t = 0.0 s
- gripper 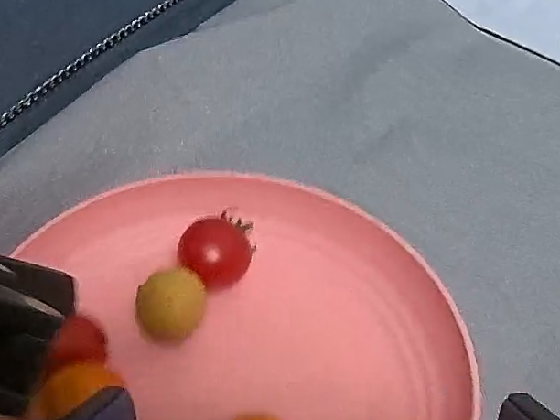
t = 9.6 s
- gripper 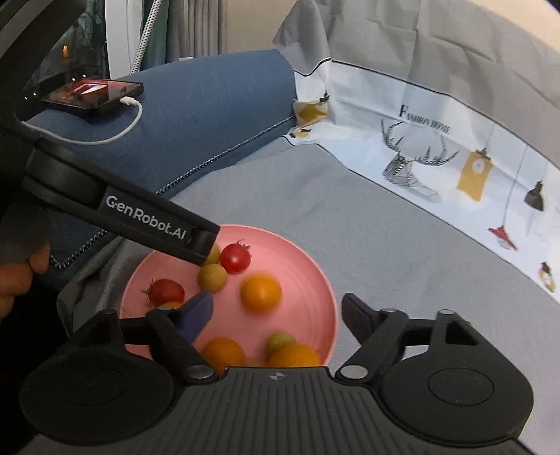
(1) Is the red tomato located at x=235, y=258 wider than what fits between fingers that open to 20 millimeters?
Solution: Yes
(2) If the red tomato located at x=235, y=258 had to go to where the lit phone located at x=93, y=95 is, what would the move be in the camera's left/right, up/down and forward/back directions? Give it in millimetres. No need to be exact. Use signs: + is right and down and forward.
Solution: [-163, -179, -55]
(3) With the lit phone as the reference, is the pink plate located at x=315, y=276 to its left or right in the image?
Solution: right
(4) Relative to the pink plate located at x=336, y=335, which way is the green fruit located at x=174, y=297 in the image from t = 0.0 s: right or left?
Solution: left
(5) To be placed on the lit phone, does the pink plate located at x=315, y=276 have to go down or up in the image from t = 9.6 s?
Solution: up
